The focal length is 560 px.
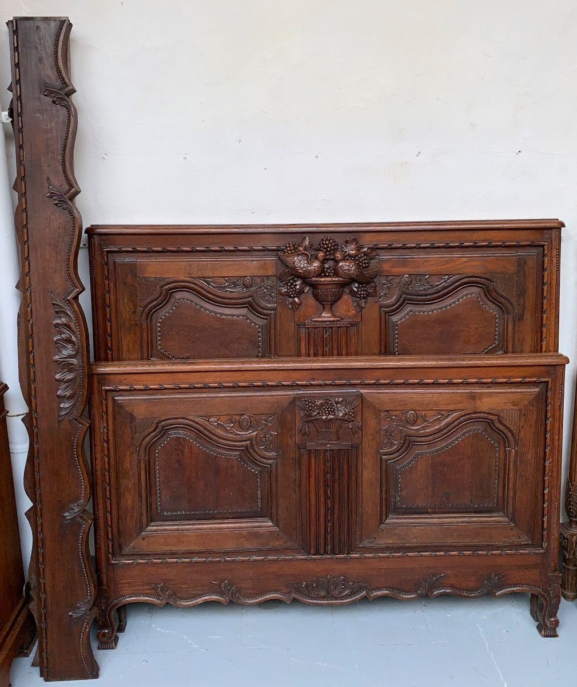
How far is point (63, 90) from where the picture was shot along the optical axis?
5.63 ft

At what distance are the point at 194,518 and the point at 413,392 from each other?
88 centimetres

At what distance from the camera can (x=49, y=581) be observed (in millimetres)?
1815

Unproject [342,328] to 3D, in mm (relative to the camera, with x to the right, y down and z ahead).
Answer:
(194, -53, 2029)

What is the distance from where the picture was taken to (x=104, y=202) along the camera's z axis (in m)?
2.01

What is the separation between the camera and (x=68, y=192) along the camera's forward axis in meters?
1.73

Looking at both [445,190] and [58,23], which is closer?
[58,23]

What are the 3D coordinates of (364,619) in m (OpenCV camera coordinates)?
(0.28, 1.01, 2.05)

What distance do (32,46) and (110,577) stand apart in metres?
1.73

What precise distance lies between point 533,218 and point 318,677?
1.75 metres

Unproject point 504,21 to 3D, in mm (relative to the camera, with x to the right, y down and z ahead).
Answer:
(757, -1130, 1976)

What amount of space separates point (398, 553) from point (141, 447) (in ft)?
3.18

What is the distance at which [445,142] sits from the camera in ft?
6.68

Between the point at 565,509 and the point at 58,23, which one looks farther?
the point at 565,509

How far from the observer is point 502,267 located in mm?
2021

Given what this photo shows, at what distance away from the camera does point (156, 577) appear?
1.96m

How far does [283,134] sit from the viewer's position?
2006 mm

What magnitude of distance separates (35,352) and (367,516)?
123 centimetres

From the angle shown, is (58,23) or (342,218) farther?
(342,218)

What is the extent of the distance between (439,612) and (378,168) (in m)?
1.64

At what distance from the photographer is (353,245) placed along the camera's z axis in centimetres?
198
